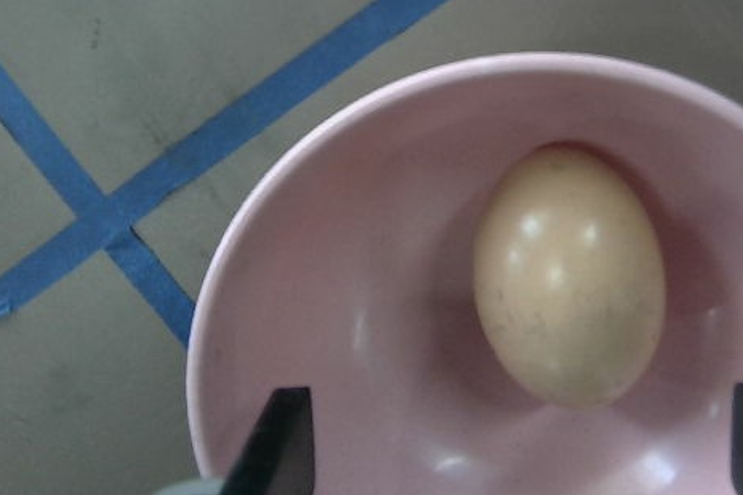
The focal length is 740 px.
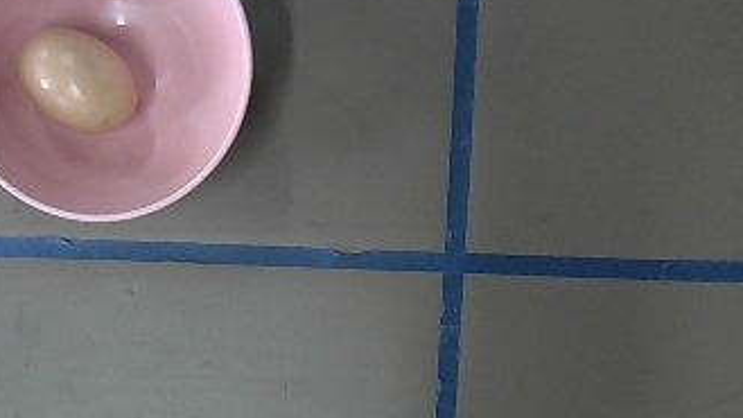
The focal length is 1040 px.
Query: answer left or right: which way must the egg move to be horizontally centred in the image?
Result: right
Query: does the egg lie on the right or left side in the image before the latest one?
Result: right
